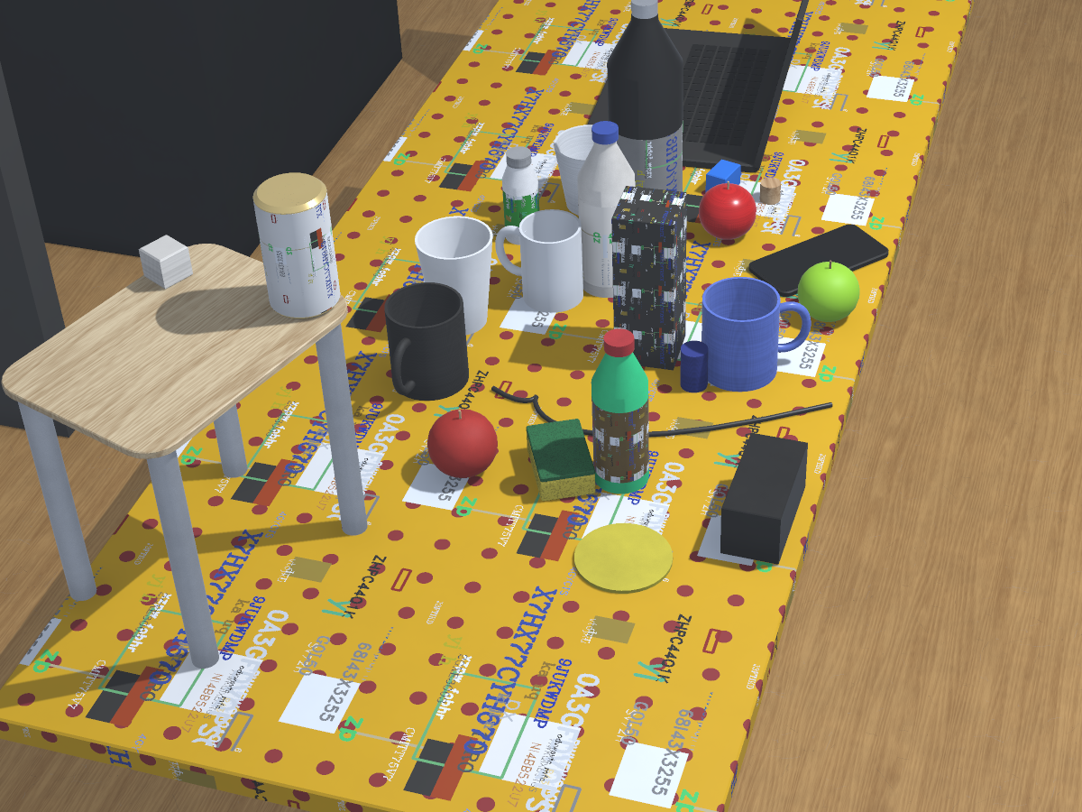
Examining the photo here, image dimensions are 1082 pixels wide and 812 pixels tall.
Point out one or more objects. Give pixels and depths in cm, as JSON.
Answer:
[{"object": "block", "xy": [764, 498], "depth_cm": 183.9}, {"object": "box", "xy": [651, 272], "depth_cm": 203.0}]

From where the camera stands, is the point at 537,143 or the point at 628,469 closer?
the point at 628,469

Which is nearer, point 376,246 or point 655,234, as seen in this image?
point 655,234

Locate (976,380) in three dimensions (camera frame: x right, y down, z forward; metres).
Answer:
(0.748, -0.044, 3.239)

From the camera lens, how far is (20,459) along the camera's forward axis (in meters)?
3.177

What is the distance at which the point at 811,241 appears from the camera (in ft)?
7.480

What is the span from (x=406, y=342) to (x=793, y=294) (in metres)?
0.479

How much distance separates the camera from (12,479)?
123.52 inches

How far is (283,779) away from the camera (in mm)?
1666

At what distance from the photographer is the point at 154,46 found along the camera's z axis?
3.318 meters

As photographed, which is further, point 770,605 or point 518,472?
point 518,472

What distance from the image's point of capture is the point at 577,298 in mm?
2205

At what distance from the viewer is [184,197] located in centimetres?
351.1

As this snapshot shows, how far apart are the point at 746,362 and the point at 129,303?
0.669 meters

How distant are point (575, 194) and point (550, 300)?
20.6cm

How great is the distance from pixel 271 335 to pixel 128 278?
1.950 meters

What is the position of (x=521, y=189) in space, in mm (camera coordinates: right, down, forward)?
(-23, -260, 2264)

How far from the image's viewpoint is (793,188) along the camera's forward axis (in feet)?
7.843
